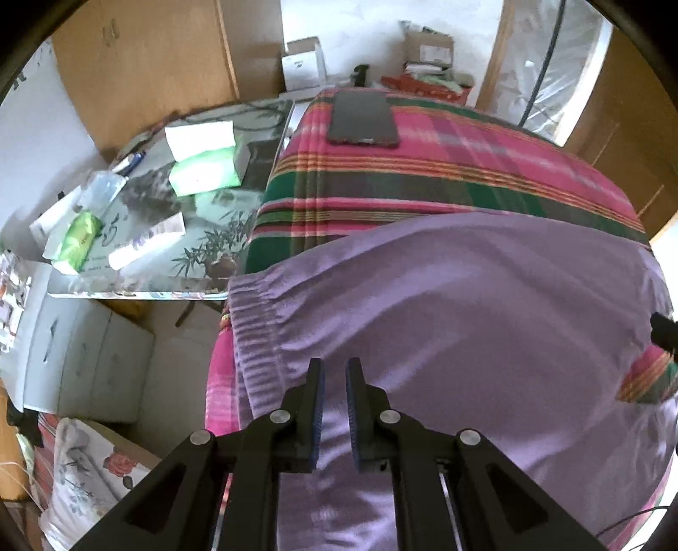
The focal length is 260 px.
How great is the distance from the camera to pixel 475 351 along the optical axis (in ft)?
0.48

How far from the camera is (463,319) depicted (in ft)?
0.51

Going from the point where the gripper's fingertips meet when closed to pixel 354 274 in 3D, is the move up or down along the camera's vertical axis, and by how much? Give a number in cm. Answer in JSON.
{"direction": "up", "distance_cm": 4.9}

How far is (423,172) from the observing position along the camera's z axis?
22.8 cm

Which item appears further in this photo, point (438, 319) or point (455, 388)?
point (438, 319)

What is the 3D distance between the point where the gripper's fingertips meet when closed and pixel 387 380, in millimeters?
33

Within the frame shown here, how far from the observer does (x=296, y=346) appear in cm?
14.8

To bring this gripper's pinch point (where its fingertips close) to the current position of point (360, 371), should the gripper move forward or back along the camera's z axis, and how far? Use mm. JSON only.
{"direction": "back", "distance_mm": 26}

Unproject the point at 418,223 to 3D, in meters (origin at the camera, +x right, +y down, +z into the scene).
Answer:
(0.063, -0.057, 0.188)

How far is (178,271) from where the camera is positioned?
0.33 metres

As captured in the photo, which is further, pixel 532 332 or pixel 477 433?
pixel 532 332

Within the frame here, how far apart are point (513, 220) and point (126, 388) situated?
3.716 feet

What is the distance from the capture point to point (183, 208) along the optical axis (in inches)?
15.08

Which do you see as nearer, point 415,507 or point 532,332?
point 415,507

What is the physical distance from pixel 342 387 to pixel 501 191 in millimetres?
256

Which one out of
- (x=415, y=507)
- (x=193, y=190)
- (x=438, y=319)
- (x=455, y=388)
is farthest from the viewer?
(x=193, y=190)

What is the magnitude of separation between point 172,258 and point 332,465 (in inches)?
14.41

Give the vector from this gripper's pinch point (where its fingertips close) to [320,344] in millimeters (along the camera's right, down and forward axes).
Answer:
(-9, -8, 18)

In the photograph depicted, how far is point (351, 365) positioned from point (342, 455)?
5.8 centimetres

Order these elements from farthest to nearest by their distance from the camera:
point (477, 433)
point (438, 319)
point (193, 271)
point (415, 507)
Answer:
point (193, 271) > point (438, 319) > point (477, 433) > point (415, 507)

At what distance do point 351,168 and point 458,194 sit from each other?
106mm

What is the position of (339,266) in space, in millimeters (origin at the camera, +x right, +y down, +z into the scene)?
(2, -20, 170)

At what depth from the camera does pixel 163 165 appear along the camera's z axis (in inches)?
17.64

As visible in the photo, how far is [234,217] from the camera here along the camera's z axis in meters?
0.37

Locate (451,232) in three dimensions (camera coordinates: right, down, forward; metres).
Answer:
(0.090, -0.051, 0.185)

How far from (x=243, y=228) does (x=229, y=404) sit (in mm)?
282

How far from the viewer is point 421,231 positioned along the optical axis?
0.18 m
